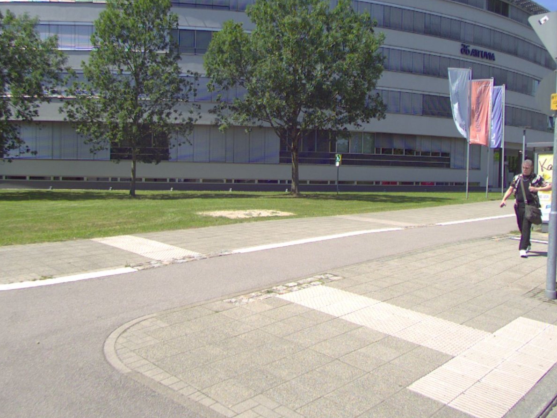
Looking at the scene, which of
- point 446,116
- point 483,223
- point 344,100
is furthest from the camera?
point 446,116

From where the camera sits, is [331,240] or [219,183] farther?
[219,183]

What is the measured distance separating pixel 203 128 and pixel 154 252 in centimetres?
2683

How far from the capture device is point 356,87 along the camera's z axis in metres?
23.0

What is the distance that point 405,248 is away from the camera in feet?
30.0

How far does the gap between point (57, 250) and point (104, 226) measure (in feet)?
9.33

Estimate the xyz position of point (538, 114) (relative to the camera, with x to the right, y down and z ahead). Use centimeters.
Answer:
(2649, -934, 4998)

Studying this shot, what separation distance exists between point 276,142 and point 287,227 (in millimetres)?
24399

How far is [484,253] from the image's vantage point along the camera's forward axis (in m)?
8.90

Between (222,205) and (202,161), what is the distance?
18.1 metres

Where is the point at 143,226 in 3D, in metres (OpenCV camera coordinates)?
(-3.11, 0.40, 10.49)

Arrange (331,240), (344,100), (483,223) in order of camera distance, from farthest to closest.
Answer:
(344,100) > (483,223) > (331,240)

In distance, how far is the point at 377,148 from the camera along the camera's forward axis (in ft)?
127

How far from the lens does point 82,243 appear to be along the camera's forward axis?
8.29 m

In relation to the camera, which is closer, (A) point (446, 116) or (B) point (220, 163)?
(B) point (220, 163)

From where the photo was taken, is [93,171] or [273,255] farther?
[93,171]

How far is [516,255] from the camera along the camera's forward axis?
28.8ft

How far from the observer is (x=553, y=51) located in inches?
250

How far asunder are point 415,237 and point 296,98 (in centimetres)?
1316

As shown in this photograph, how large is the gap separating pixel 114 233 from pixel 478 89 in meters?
26.8

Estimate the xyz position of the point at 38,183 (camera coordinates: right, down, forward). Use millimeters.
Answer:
(-17270, -1771, 31949)

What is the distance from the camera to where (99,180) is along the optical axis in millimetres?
32503

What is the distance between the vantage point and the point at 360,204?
19.3 m
